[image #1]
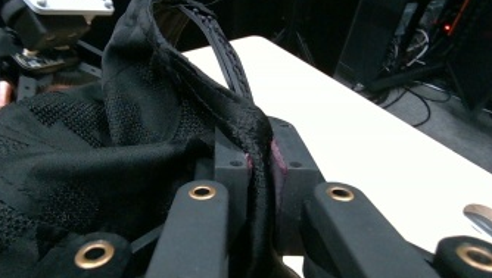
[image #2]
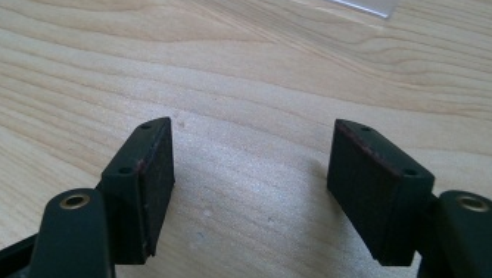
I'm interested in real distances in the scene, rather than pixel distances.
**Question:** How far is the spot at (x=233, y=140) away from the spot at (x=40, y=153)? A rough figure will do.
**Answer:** ~0.07 m

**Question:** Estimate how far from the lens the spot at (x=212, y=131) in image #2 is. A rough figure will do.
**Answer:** ~0.12 m

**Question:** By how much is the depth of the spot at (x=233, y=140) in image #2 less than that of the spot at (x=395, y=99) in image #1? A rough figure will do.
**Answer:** 1.68 m

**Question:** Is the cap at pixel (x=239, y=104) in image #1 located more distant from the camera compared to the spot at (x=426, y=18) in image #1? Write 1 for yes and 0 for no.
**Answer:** 0

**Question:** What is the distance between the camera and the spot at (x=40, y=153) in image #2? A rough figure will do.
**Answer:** ~0.11 m

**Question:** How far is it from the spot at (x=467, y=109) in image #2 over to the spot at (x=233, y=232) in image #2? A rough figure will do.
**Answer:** ~0.11 m

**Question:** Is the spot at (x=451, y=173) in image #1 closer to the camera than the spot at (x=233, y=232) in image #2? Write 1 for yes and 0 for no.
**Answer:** 0

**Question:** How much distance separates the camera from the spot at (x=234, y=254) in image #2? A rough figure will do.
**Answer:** ~0.10 m

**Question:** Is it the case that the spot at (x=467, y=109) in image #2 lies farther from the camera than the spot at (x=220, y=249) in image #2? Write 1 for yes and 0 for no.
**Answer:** 1

